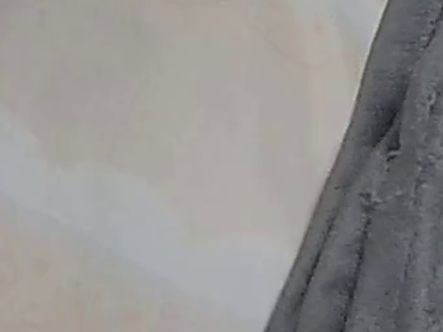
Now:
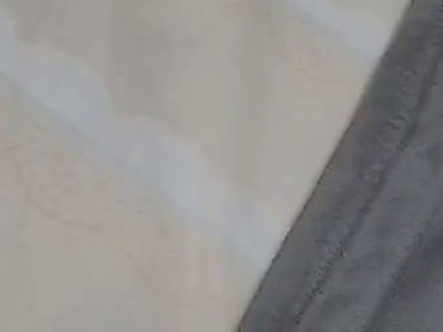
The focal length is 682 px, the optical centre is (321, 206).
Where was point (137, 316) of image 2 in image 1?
[267, 76]
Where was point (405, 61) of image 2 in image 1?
out of view
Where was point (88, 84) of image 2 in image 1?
out of view
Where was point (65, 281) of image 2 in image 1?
[191, 49]
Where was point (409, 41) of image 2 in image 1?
out of view
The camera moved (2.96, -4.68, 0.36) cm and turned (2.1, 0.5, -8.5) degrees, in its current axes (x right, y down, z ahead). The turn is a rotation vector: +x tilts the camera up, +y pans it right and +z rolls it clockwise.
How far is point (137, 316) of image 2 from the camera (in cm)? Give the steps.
Match in image 1: (267, 76)
Lens distortion: too large to triangulate
Estimated depth ≈ 14.0 cm
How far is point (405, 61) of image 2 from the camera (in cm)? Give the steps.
Match in image 1: out of view, so can't triangulate
Estimated depth ≈ 20.0 cm
